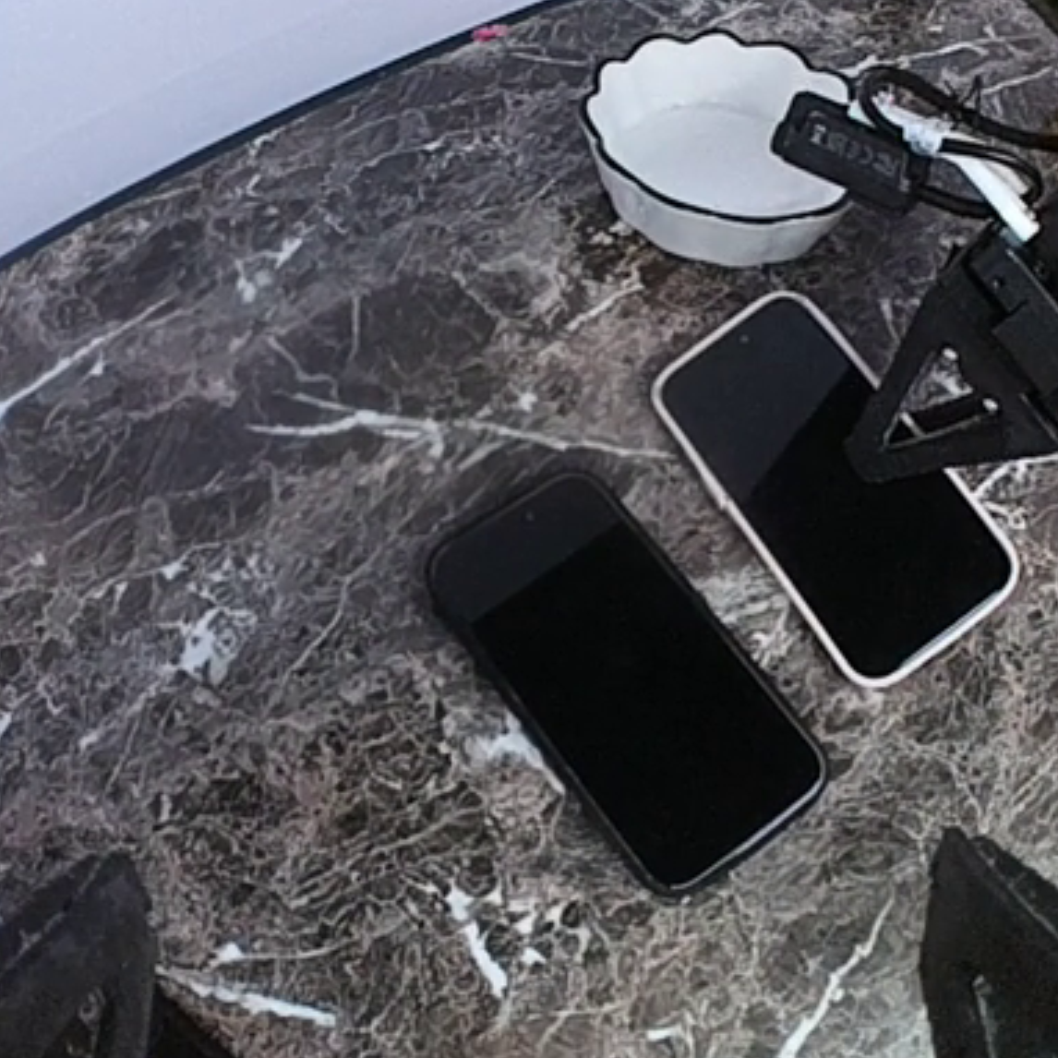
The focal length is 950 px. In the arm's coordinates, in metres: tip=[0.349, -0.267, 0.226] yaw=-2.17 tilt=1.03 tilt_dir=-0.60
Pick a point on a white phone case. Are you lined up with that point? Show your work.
White phone case: at (727, 505)
Going straight down, the gripper lands at: (540, 968)
Gap right in the image ~ 0.073 m
Gap up in the image ~ 0.165 m
Image right, in the arm's axes = (cos(yaw), sin(yaw)) = (cos(-2.17), sin(-2.17)) = (-0.564, -0.826)
Image up, in the arm's axes = (-sin(yaw), cos(yaw)) = (0.826, -0.564)
Move = gap right * image right + gap up * image up = 0.073 * (-0.564, -0.826) + 0.165 * (0.826, -0.564) = (0.095, -0.153) m
New position = tip + move = (0.349, -0.267) + (0.095, -0.153) = (0.444, -0.420) m
Distance to move = sqrt(0.095**2 + (-0.153)**2) = 0.180 m
Lined up (within 0.02 m)? 0.180 >= 0.02, so no
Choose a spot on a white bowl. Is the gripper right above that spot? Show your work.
White bowl: at (685, 114)
Going straight down, the gripper lands at: (540, 968)
Gap right in the image ~ 0.081 m
Gap up in the image ~ 0.385 m
Image right, in the arm's axes = (cos(yaw), sin(yaw)) = (cos(-2.17), sin(-2.17)) = (-0.564, -0.826)
Image up, in the arm's axes = (-sin(yaw), cos(yaw)) = (0.826, -0.564)
Move = gap right * image right + gap up * image up = 0.081 * (-0.564, -0.826) + 0.385 * (0.826, -0.564) = (0.272, -0.284) m
New position = tip + move = (0.349, -0.267) + (0.272, -0.284) = (0.621, -0.551) m
Distance to move = sqrt(0.272**2 + (-0.284)**2) = 0.393 m
Lined up (within 0.02 m)? 0.393 >= 0.02, so no
